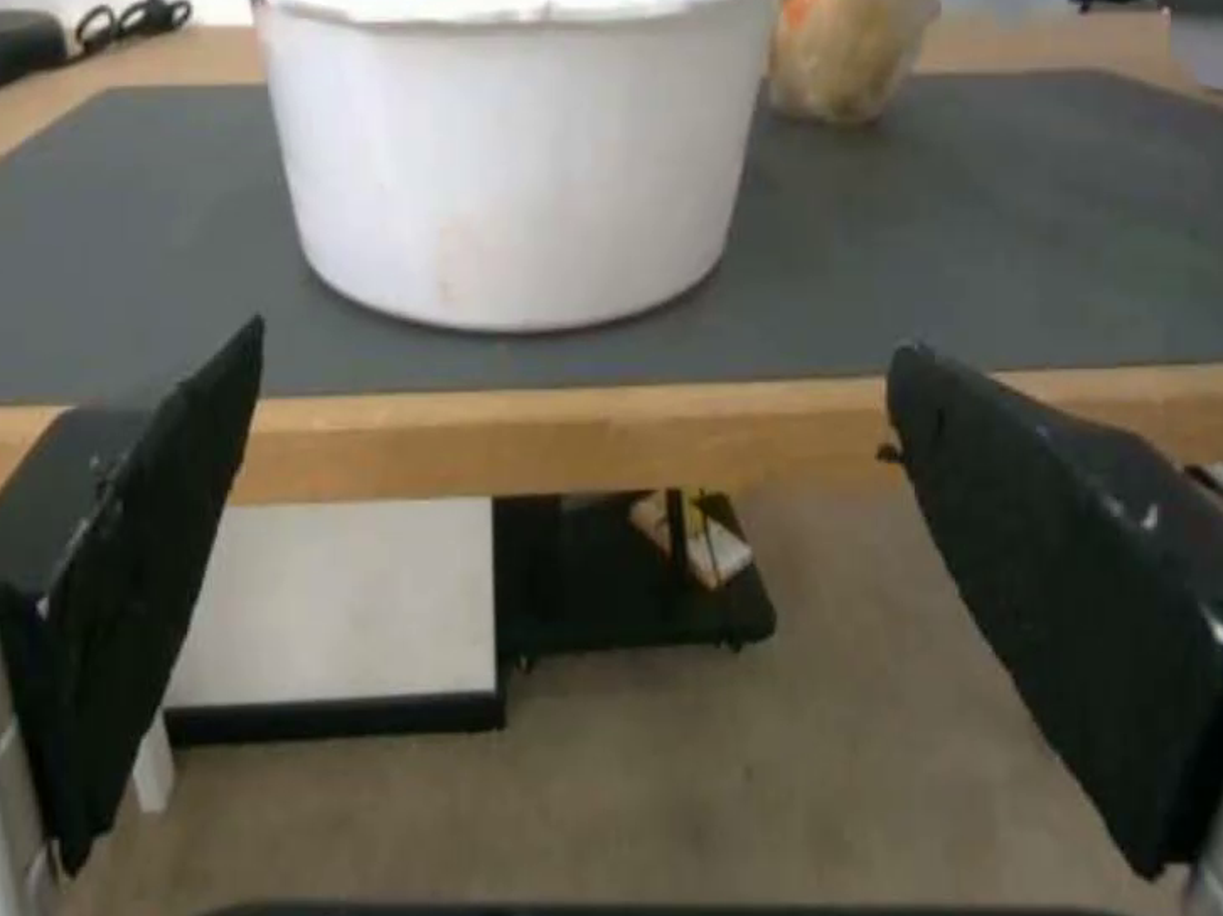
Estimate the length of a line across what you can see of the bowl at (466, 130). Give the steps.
True size: about 18.6 cm
Edge pixels: (277, 130), (750, 130)
Size in the image = 750 - 277 = 473 px
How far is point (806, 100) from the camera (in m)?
0.52
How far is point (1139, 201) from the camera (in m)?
0.42
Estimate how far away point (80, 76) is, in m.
0.68
